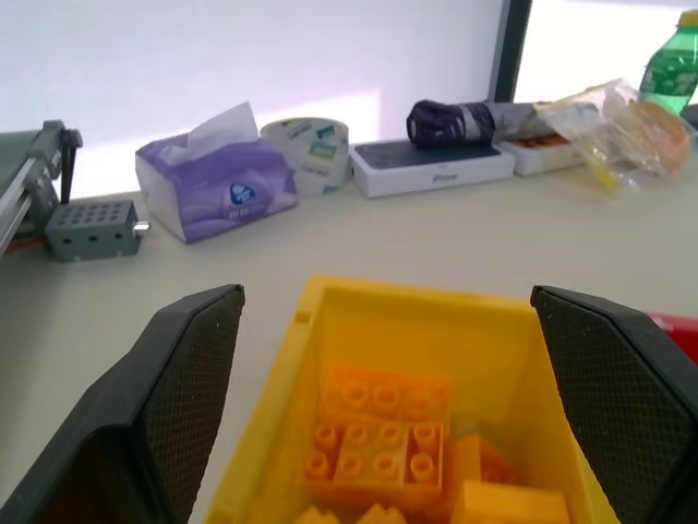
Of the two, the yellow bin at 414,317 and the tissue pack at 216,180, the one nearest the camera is the yellow bin.
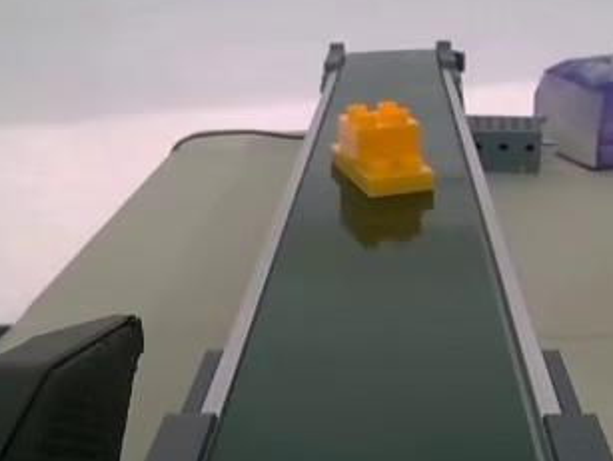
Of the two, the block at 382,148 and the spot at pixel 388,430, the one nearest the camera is the spot at pixel 388,430.
